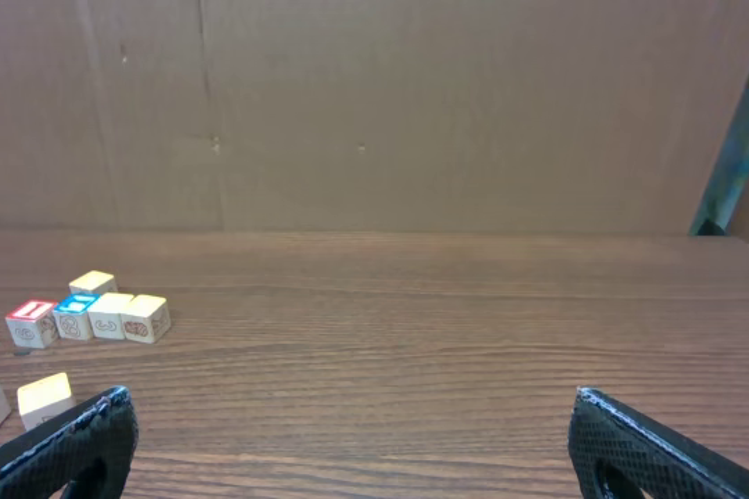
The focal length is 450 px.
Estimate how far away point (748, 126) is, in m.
0.596
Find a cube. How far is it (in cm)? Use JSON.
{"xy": [31, 320], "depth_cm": 38.8}
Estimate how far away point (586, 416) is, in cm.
8.9
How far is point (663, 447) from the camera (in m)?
0.068
